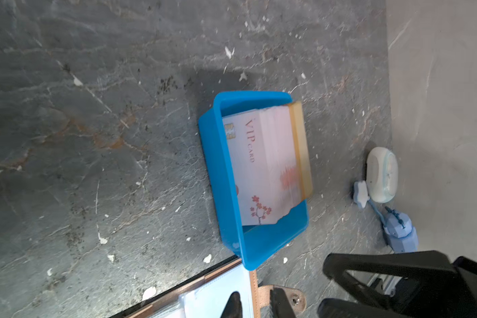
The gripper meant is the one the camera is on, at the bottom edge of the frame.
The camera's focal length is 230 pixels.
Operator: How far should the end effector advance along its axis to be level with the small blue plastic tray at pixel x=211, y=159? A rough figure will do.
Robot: ~11 centimetres
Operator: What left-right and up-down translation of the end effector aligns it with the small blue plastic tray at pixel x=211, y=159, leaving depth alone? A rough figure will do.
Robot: 4 centimetres to the left, then 2 centimetres up
